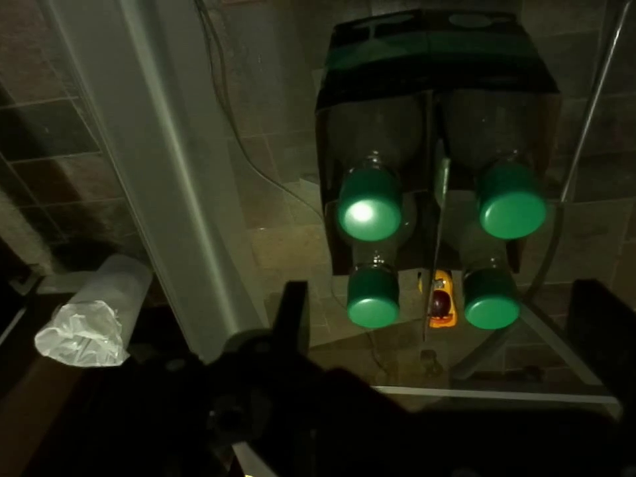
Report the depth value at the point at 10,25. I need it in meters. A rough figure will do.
I'd estimate 1.16 m.
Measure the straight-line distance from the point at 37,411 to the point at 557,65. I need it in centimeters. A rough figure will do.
Best guess: 167 cm.
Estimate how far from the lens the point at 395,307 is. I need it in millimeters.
That's 232 mm.
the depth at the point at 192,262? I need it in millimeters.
The point at 192,262 sits about 492 mm away.
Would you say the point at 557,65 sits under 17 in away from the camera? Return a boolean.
False
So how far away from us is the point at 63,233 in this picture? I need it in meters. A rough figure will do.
It's roughly 1.63 m from the lens.
